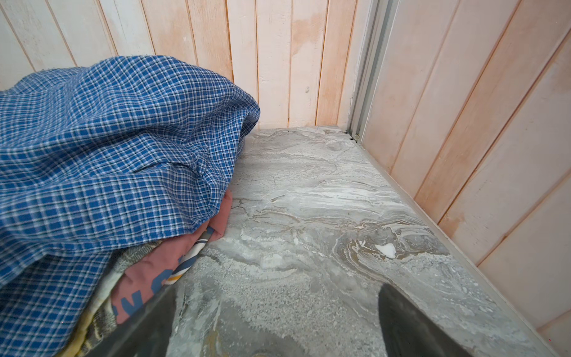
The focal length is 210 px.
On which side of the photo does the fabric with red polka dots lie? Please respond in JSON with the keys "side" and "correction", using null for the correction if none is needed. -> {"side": "left", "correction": "The large fabric on the left does not have red polka dots; it has a blue and white checked pattern."}
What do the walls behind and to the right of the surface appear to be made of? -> Wooden planks
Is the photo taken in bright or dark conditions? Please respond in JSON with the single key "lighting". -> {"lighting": "bright"}
distance camera the rust printed garment seen at column 147, row 268
Use mm. A rough figure will do. Number only. -> 167
i need the depth for the spot at column 480, row 276
Use mm. A rough figure will do. Number only. -> 273
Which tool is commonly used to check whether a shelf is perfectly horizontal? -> A spirit level
Depth to the blue checked shirt seen at column 105, row 149, please. Use mm. A rough figure will do. Number only. -> 155
Find the depth of the spot at column 250, row 137. Use mm. A rough figure will do. Number only. -> 438
